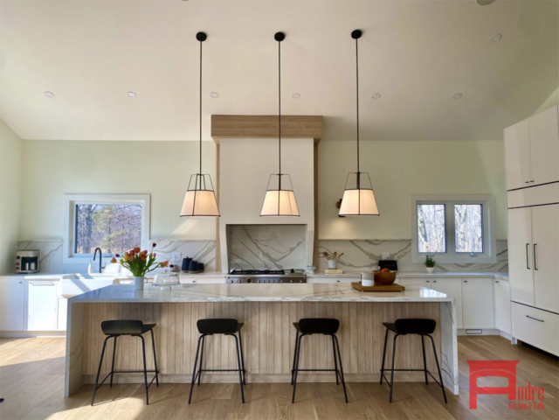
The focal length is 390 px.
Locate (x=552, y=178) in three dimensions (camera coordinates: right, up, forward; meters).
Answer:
(2.84, 0.32, 4.04)

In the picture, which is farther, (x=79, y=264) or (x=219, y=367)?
(x=79, y=264)

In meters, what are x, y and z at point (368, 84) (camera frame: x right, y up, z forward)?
(1.06, 1.50, 4.66)

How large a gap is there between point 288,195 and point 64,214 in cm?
405

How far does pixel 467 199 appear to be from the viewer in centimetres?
576

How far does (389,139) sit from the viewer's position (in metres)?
5.78

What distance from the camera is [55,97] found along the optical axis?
16.1 feet

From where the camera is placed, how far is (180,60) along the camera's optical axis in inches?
170

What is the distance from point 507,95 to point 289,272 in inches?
141

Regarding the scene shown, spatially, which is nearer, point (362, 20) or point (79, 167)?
point (362, 20)

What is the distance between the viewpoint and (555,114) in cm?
399

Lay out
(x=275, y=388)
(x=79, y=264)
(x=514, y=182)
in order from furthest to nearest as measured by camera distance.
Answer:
(x=79, y=264) → (x=514, y=182) → (x=275, y=388)

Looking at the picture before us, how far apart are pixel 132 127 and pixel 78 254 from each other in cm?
206

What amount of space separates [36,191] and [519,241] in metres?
6.50

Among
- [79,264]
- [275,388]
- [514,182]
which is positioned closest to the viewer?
[275,388]

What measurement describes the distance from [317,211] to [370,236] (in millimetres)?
871

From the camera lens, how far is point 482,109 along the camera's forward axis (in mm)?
5117

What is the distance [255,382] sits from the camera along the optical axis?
3.58m

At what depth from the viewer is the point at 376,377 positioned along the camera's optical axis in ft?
11.8

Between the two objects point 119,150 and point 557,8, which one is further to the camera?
point 119,150

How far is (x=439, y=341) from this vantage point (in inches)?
141

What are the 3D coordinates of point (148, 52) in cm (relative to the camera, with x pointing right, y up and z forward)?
(-141, 170, 418)

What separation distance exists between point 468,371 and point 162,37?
4.57 meters
